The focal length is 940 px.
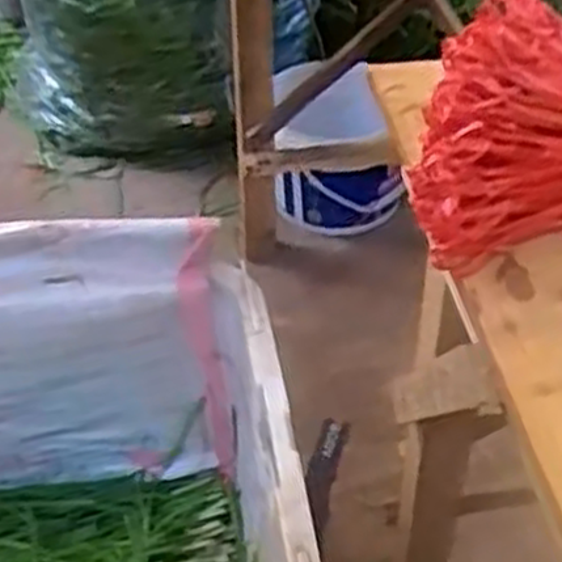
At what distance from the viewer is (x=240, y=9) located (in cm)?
127.7

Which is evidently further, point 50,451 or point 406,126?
point 50,451

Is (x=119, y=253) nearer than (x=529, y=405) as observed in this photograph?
No

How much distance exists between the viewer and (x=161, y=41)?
156.5 centimetres

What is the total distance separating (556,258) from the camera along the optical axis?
0.557 meters

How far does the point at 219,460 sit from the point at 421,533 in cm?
25.3

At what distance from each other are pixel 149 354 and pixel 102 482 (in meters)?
0.222

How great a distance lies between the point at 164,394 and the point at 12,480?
0.218 m

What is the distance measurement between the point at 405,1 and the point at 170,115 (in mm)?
553

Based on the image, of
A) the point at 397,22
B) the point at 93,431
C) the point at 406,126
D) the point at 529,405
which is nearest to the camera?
the point at 529,405

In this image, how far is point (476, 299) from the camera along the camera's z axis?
540 millimetres

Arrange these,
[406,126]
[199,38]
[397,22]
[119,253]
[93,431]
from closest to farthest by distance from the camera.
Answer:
[406,126]
[119,253]
[93,431]
[397,22]
[199,38]

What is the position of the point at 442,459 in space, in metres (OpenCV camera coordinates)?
(0.152, 0.168, 0.868)

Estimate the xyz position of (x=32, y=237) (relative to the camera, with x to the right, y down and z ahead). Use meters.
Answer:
(-0.227, -0.036, 0.891)

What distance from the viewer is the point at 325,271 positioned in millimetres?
1559

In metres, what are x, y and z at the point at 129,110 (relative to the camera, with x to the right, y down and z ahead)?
(-0.252, -0.278, 1.655)

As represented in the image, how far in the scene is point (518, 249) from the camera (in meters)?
0.558

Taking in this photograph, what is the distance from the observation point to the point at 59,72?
5.494ft

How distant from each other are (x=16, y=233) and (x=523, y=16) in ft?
1.620

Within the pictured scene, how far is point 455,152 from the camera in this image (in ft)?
1.792

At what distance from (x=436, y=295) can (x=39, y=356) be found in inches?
16.53

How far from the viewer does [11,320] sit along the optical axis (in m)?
0.918
